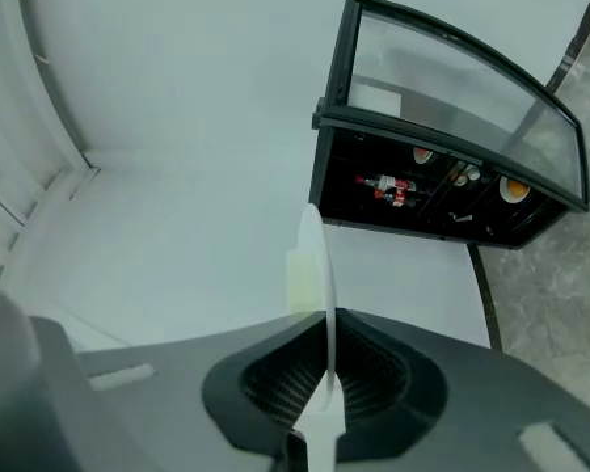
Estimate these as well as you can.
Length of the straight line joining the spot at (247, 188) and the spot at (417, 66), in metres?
0.937

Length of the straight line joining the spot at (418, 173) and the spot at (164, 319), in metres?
1.173

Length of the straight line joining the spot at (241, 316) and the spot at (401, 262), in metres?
0.741

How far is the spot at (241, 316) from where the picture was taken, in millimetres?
743

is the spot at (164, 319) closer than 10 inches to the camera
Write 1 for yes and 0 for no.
0

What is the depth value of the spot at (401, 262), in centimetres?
85.6

